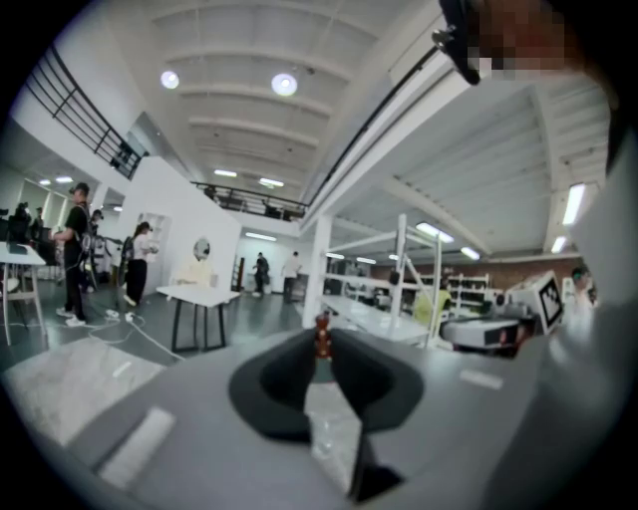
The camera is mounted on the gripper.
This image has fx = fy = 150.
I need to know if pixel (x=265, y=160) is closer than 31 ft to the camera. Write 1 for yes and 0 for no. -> 1
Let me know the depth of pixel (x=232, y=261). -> 10.6 ft
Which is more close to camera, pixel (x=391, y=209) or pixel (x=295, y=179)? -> pixel (x=391, y=209)
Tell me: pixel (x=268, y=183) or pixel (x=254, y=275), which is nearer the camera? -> pixel (x=254, y=275)
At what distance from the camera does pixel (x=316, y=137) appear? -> 16.3 ft
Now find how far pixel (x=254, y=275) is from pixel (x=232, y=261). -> 6.4 ft
